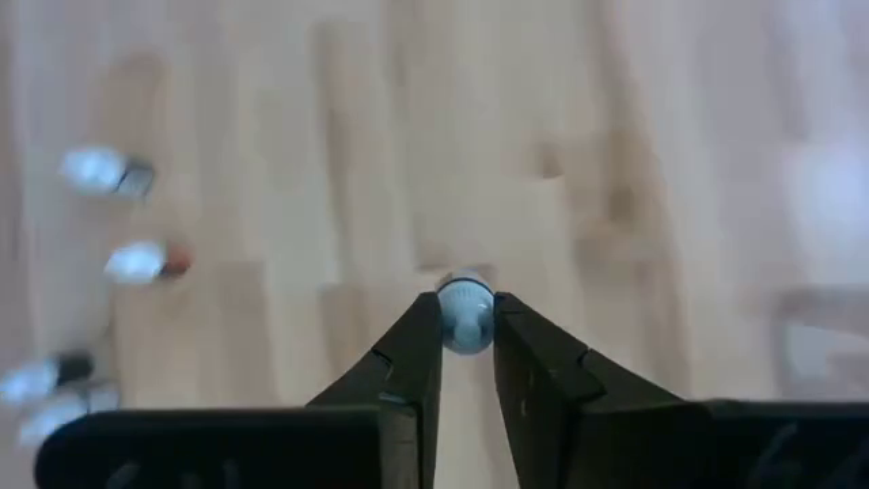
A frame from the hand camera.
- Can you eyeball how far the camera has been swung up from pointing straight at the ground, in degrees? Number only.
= 3
